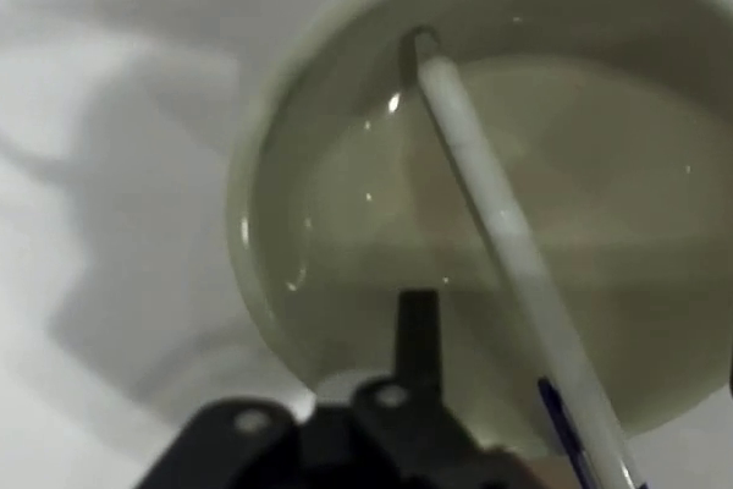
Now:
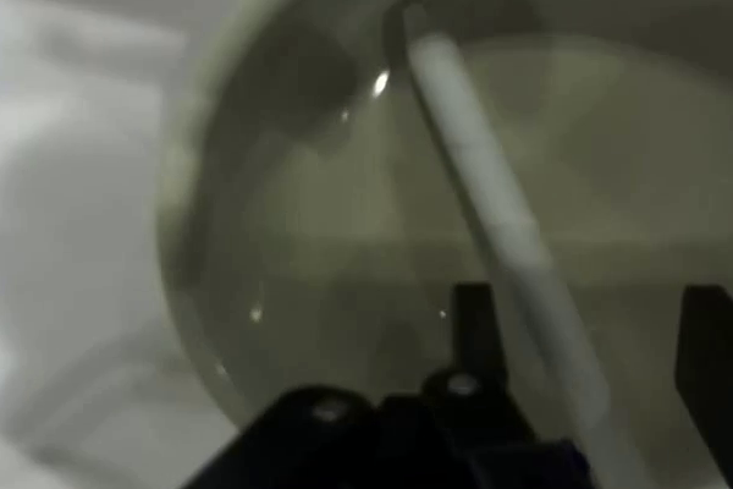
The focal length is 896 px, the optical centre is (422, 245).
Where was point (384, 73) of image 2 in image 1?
[399, 87]
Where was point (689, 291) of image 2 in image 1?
moved
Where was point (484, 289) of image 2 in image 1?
moved
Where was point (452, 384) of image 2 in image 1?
on the gripper
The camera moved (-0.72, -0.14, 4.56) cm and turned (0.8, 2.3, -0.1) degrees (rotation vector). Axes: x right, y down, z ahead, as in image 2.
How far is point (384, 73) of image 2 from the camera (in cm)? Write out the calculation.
In image 1: (399, 87)
Lens distortion: small
Without the rotation = (399, 87) rotated by (-0.8, -2.3, 0.1) degrees = (363, 100)
Parallax in y = 100 − 73 = 27 px
Pixels from centre = 100 − 245 = -145 px
Depth = (focal length × move down − pixels from centre × move ahead) ÷ parallax = (896 × (-0.14) − (-145) × 4.56) ÷ 27 = (-125.44 − (-661.2)) ÷ 27 = 535.76 ÷ 27 = 19.8 cm
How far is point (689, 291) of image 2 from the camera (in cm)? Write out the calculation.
In image 1: it moved, so can't triangulate
Depth by eye ≈ 16.2 cm
